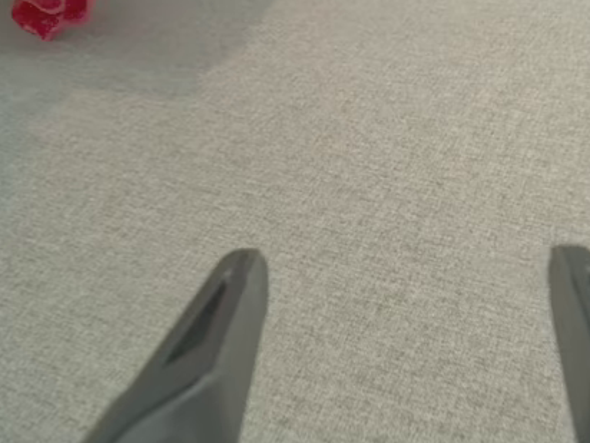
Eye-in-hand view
Need the farther of the surface at <10, 151> and the surface at <75, 389> from the camera. -> surface at <10, 151>
Compute the depth of the surface at <148, 212> in camera coordinates. Answer in cm. Just the number. -> 28.2
the surface at <188, 33> further than 70 centimetres from cam
(yes/no) -> no
